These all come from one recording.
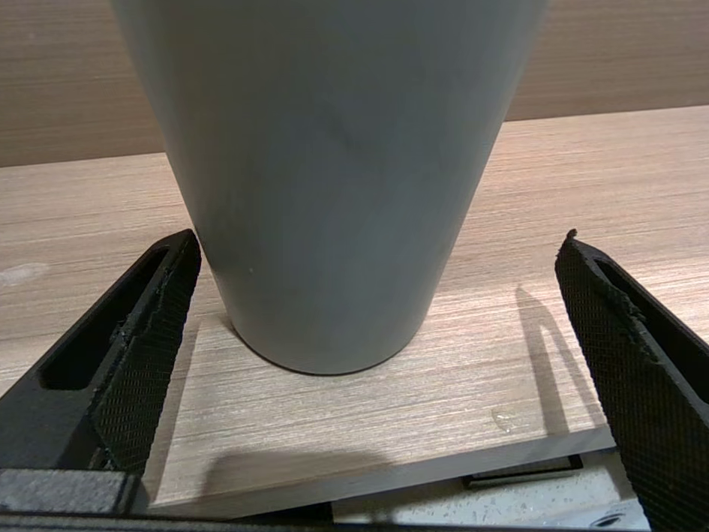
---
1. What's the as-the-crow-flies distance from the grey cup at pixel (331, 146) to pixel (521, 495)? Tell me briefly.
My estimate is 40.8 centimeters.
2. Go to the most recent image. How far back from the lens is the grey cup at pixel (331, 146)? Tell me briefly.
It's 6.4 centimeters away.
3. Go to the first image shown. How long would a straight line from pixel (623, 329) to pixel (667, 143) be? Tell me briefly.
Roughly 17.2 centimeters in a straight line.
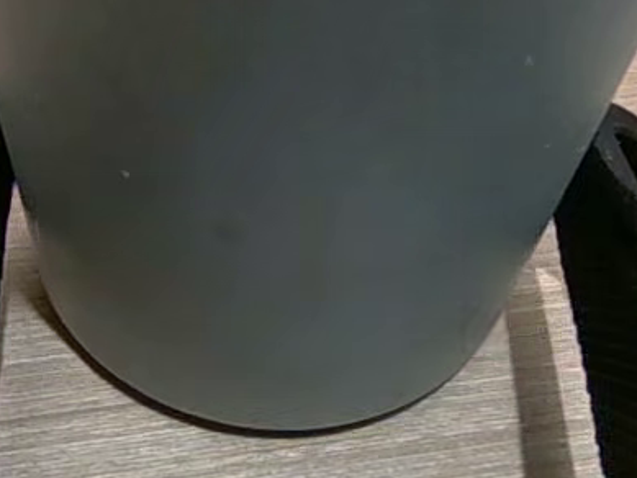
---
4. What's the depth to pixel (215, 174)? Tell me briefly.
It's 8.3 centimeters away.
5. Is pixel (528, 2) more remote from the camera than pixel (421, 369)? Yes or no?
no
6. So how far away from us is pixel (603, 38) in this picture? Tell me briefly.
Approximately 8.2 centimeters.
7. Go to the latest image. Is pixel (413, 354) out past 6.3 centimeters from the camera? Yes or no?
yes
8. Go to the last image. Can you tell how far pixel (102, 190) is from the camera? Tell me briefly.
Estimated at 9.0 centimeters.
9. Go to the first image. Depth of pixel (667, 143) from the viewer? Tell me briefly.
Maybe 22.6 centimeters.
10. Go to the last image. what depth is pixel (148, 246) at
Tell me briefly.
Looks like 9.4 centimeters.
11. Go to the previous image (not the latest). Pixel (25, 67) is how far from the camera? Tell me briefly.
About 16.9 centimeters from the camera.
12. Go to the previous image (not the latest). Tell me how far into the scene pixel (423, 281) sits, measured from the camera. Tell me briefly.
Approximately 10.7 centimeters.
